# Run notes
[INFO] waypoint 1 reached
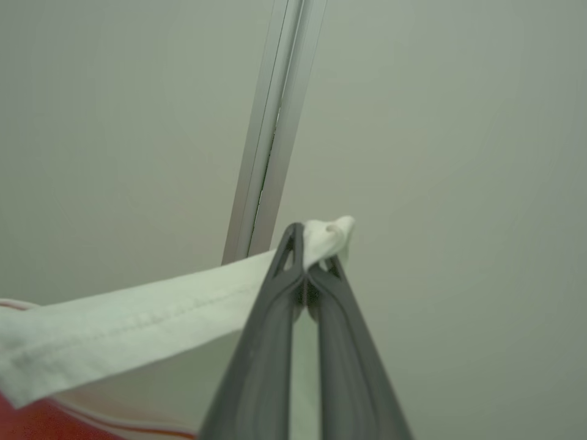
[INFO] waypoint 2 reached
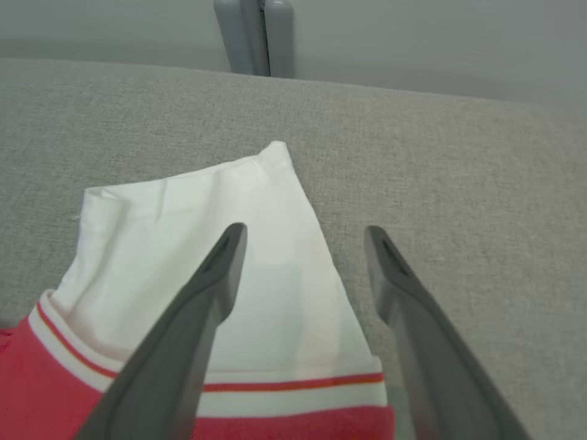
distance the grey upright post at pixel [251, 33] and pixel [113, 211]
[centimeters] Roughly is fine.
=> Around 40 centimeters.
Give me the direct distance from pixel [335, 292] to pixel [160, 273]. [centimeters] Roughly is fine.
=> Around 9 centimeters.
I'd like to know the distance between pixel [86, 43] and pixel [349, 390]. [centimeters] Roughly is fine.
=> Around 64 centimeters.
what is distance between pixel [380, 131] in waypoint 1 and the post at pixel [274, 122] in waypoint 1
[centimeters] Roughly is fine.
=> Around 16 centimeters.
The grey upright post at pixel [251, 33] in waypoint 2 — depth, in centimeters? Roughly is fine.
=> Around 44 centimeters.
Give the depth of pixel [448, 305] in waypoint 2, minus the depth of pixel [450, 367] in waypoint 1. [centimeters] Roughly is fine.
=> -31 centimeters.
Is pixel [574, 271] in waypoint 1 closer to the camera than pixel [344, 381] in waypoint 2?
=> Nope.
